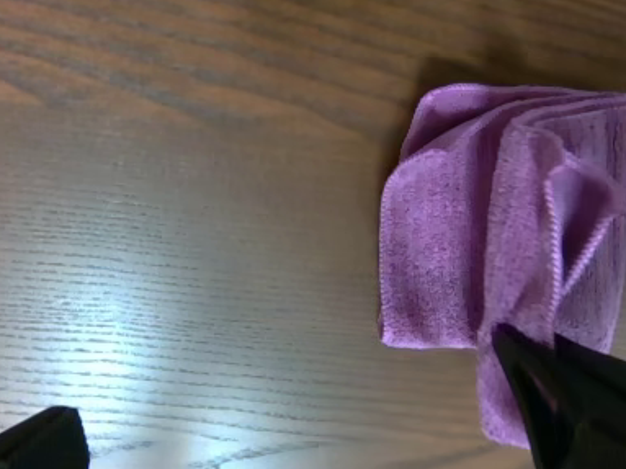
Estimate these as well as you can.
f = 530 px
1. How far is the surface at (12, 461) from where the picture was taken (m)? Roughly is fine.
0.08 m.
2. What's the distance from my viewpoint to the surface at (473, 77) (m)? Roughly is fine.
0.29 m.
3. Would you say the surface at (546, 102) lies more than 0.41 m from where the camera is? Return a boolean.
False
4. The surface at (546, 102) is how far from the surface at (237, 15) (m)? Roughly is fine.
0.16 m.
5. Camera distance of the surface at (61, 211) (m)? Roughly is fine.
0.27 m.
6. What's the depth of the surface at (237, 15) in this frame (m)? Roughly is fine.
0.26 m.
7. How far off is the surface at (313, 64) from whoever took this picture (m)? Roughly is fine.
0.27 m.
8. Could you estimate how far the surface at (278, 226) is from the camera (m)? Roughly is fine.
0.29 m.
